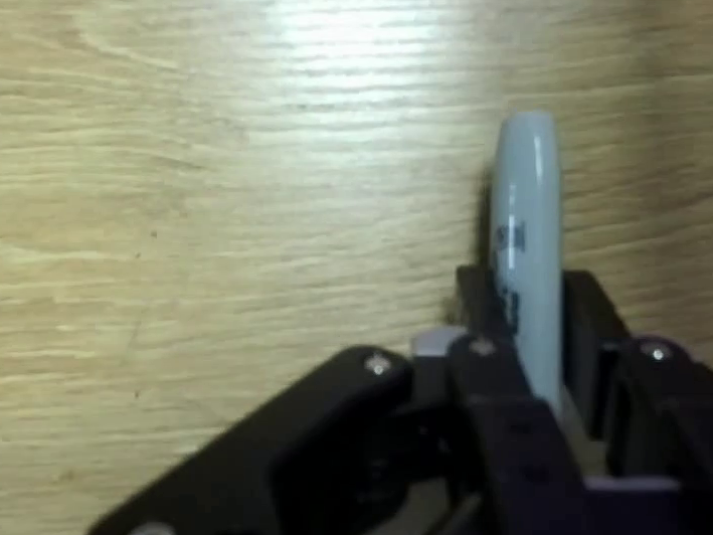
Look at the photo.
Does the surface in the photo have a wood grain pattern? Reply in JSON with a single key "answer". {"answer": "yes"}
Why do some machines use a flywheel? A flywheel stores rotational energy and helps keep a machine's speed steady.
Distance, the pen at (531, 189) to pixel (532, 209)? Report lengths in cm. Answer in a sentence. Taking depth into account, the pen at (531, 189) and pixel (532, 209) are 0.5 centimetres apart.
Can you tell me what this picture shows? A black mechanical gripper is around a light grey, marker-like object with dark printing, above a pale wood-grain surface.
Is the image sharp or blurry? It's fairly blurry, with soft edges throughout.
